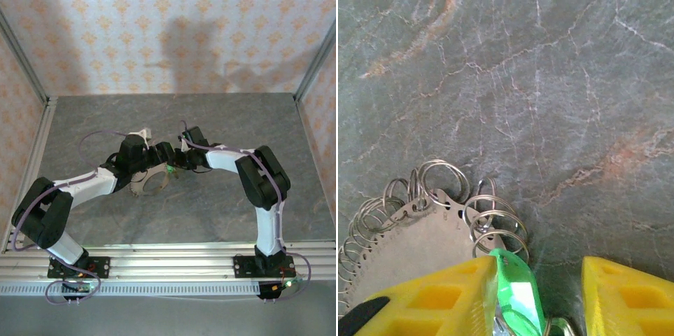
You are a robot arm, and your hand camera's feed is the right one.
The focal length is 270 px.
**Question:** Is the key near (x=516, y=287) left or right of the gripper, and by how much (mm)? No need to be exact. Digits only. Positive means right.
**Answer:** -9

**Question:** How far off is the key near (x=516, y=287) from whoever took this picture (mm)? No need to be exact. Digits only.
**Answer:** 102

